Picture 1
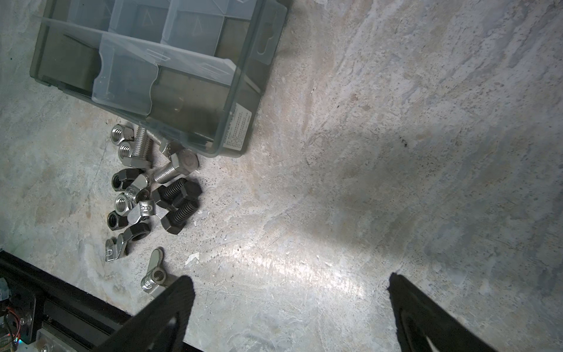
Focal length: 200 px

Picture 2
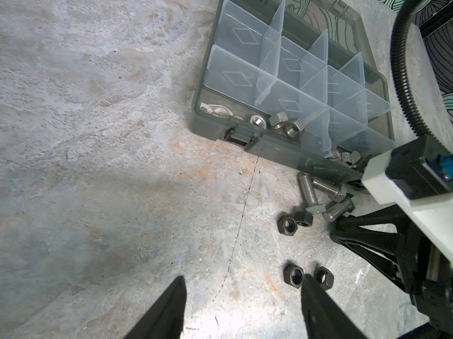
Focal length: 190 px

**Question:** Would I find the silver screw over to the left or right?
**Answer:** Right

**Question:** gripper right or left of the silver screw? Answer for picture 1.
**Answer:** Right

